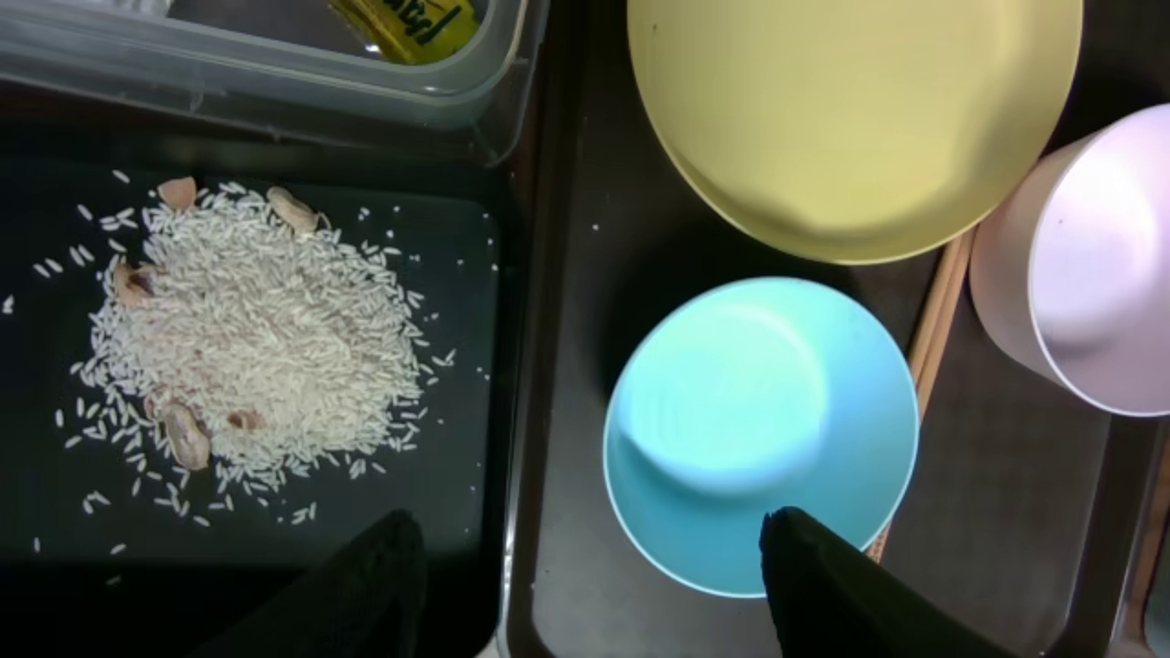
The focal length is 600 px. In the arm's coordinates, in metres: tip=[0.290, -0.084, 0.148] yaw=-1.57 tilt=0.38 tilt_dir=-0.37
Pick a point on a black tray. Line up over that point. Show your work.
Black tray: at (202, 574)
Going straight down, the gripper lands at: (534, 372)
Gap right in the picture ≈ -0.136 m
Gap up in the picture ≈ -0.084 m
Picture right, in the arm's axes = (cos(yaw), sin(yaw)) = (cos(-1.57), sin(-1.57)) = (0.001, -1.000)
Picture up, in the arm's axes = (-sin(yaw), cos(yaw)) = (1.000, 0.001)
Move = gap right × picture right + gap up × picture up = -0.136 × (0.001, -1.000) + (-0.084) × (1.000, 0.001) = (-0.084, 0.136) m
New position = tip + move = (0.290, -0.084) + (-0.084, 0.136) = (0.206, 0.052) m
Length of the move = √((-0.084)² + 0.136²) = 0.160 m
Lined up before the move (within 0.02 m)? 0.160 ≥ 0.02, so no
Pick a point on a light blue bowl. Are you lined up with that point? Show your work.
Light blue bowl: at (761, 421)
Going straight down, the gripper lands at: (534, 372)
Gap right in the picture ≈ 0.099 m
Gap up in the picture ≈ -0.023 m
Picture right, in the arm's axes = (cos(yaw), sin(yaw)) = (cos(-1.57), sin(-1.57)) = (0.001, -1.000)
Picture up, in the arm's axes = (-sin(yaw), cos(yaw)) = (1.000, 0.001)
Move = gap right × picture right + gap up × picture up = 0.099 × (0.001, -1.000) + (-0.023) × (1.000, 0.001) = (-0.023, -0.099) m
New position = tip + move = (0.290, -0.084) + (-0.023, -0.099) = (0.267, -0.183) m
Length of the move = √((-0.023)² + (-0.099)²) = 0.102 m
Lined up (within 0.02 m)? 0.102 ≥ 0.02, so no
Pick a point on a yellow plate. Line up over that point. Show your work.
Yellow plate: at (854, 116)
Going straight down, the gripper lands at: (534, 372)
Gap right in the picture ≈ 0.133 m
Gap up in the picture ≈ 0.108 m
Picture right, in the arm's axes = (cos(yaw), sin(yaw)) = (cos(-1.57), sin(-1.57)) = (0.001, -1.000)
Picture up, in the arm's axes = (-sin(yaw), cos(yaw)) = (1.000, 0.001)
Move = gap right × picture right + gap up × picture up = 0.133 × (0.001, -1.000) + 0.108 × (1.000, 0.001) = (0.108, -0.133) m
New position = tip + move = (0.290, -0.084) + (0.108, -0.133) = (0.398, -0.217) m
Length of the move = √(0.108² + (-0.133)²) = 0.171 m
Lined up before the move (within 0.02 m)? 0.171 ≥ 0.02, so no
